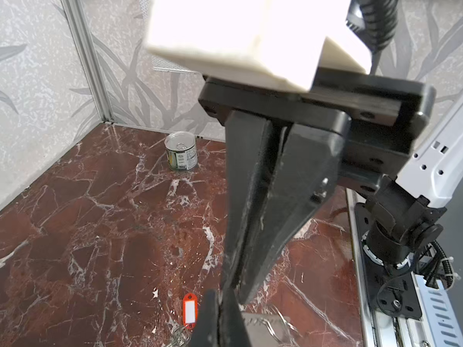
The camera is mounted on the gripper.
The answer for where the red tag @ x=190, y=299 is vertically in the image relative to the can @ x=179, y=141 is down.
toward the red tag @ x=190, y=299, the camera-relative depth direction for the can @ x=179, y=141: closer
